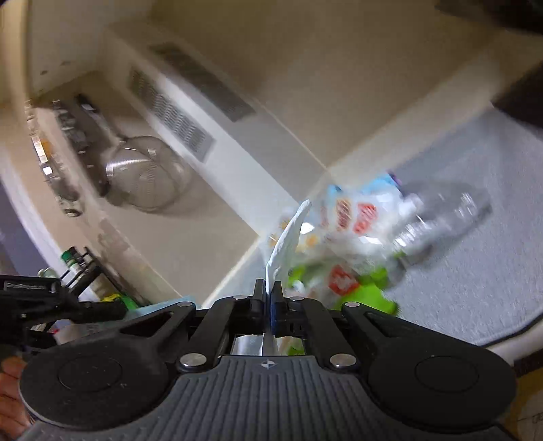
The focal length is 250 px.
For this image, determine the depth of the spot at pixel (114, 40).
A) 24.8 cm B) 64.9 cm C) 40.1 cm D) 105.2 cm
C

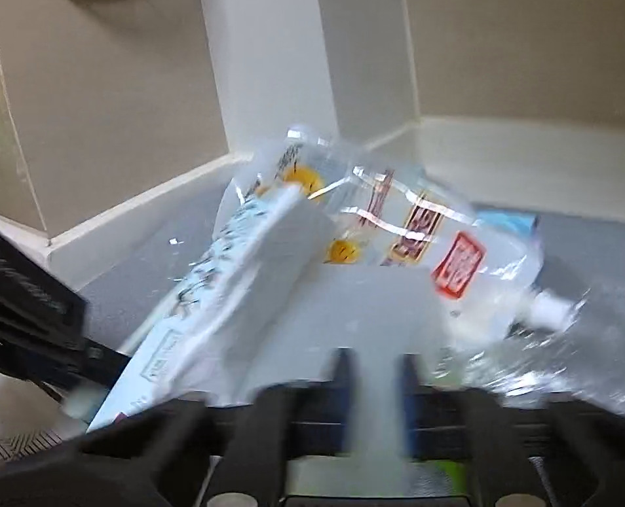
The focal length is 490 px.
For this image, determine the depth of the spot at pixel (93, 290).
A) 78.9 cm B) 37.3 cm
B

